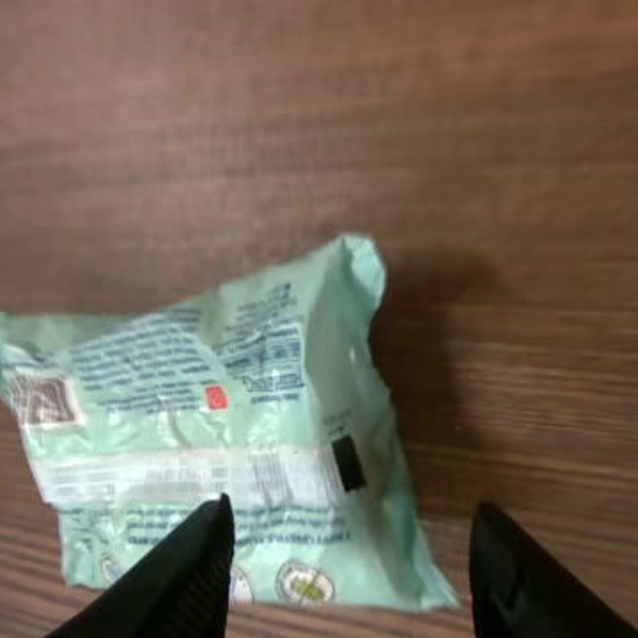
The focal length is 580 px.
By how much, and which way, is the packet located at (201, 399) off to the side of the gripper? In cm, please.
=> left by 3.2 cm
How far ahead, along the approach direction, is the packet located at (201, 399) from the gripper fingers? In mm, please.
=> 32 mm
